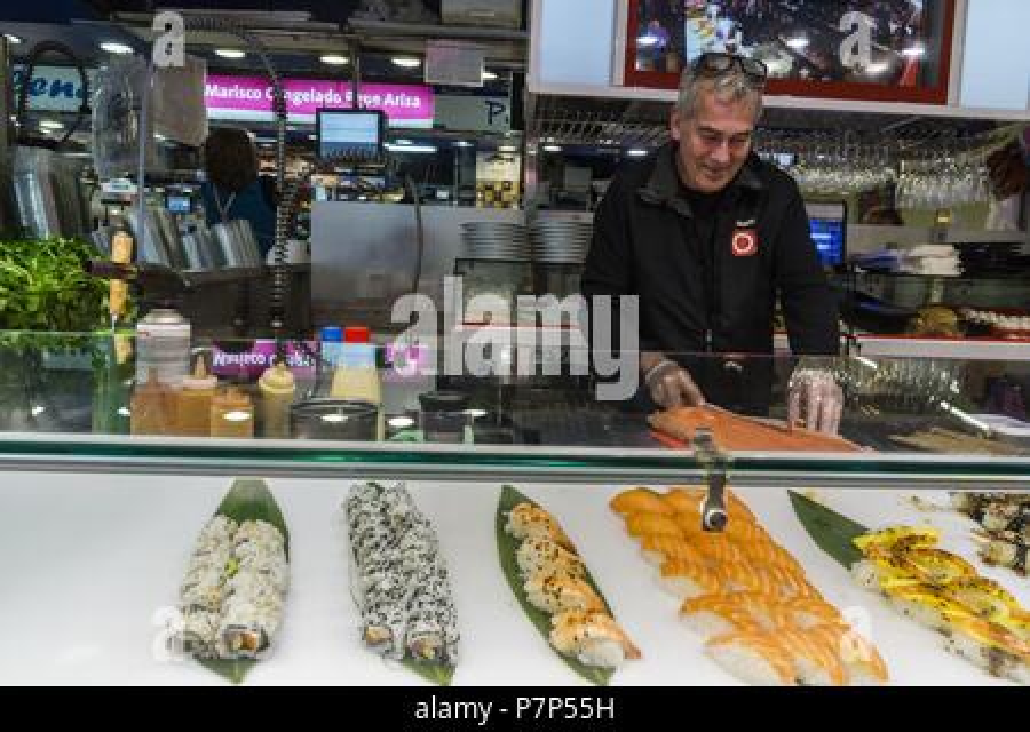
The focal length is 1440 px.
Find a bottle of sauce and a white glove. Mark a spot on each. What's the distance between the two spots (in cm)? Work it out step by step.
Bottle of sauce: at (358, 371), depth ≈ 240.3 cm
White glove: at (815, 399), depth ≈ 239.8 cm
Difference in the image plane ≈ 76.2 cm
Depth difference = 240.3 − 239.8 = 0.5 cm
Total distance = √(difference in the image plane² + depth difference²) = √(76.2² + 0.5²) = 76.2 cm
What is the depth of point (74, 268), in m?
2.745
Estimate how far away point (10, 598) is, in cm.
207.6
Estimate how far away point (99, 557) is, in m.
2.201
